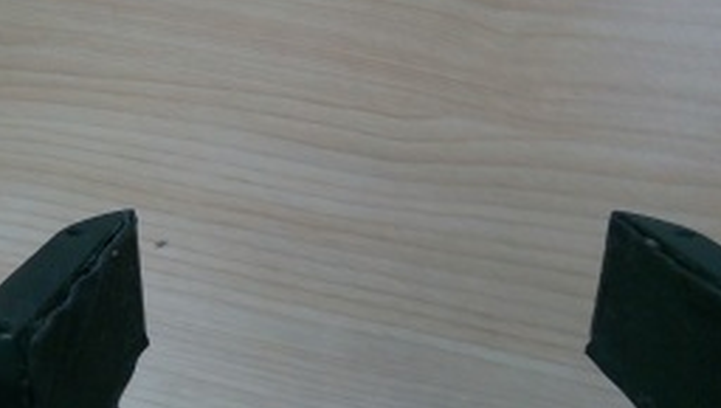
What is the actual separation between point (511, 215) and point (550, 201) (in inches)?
0.50

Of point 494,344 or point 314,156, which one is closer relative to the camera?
point 494,344

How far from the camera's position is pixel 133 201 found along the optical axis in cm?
17.8

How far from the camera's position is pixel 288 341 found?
0.151 m

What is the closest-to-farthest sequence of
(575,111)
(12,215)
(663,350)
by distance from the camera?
(663,350), (12,215), (575,111)

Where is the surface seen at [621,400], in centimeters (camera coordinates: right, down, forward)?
(5.9, 4.5, 14.3)

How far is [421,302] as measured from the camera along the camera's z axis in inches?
6.22

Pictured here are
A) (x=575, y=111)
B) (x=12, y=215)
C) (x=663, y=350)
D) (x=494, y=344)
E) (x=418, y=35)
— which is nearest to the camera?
(x=663, y=350)

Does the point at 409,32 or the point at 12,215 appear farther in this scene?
the point at 409,32

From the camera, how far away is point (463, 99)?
0.666 feet

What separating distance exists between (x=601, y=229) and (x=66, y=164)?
160 millimetres

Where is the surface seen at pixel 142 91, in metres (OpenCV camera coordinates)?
(-0.076, -0.039, 0.207)

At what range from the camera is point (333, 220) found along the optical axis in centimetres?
17.4

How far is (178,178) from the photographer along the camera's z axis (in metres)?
0.183

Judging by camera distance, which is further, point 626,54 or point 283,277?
point 626,54

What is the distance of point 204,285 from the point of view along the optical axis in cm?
16.1

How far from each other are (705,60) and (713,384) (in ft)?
0.562

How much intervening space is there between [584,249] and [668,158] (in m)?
0.044

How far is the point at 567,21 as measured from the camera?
228 mm

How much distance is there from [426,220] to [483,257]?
1.9 centimetres

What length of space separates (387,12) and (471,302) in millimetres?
124

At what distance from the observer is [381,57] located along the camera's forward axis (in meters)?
0.216

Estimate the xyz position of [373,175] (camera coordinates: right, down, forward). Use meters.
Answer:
(0.003, -0.008, 0.184)
